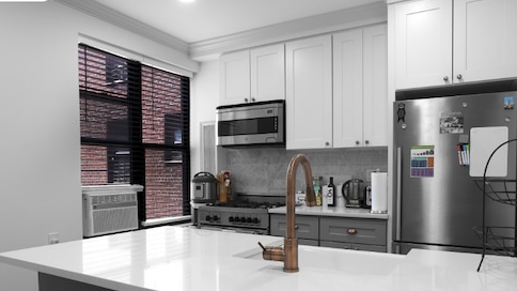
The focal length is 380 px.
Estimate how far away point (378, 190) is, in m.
3.11
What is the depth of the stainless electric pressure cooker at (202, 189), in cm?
420.7
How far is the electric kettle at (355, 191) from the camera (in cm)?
359.6
